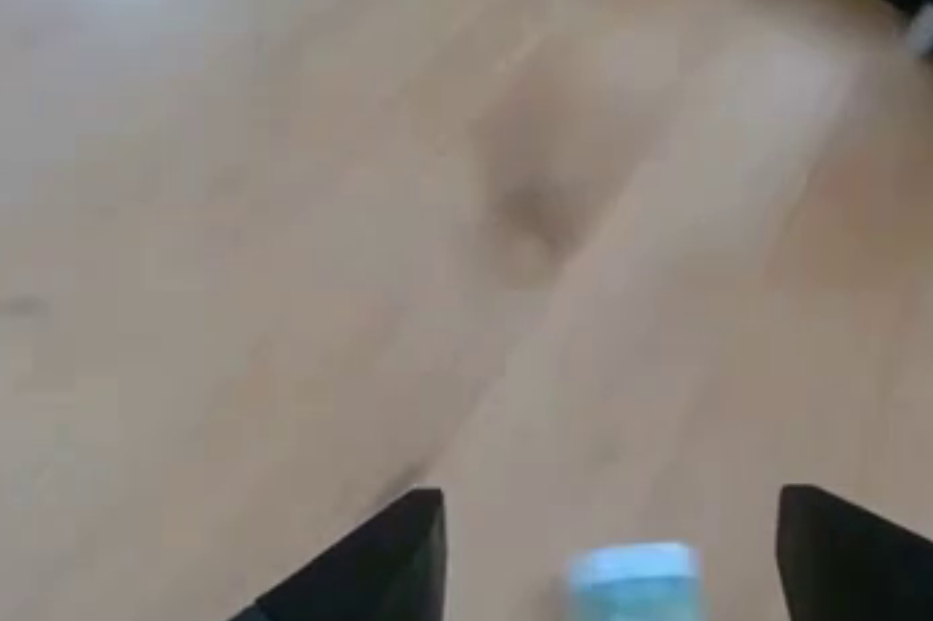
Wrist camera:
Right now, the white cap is 0.091 meters from the gripper tips.
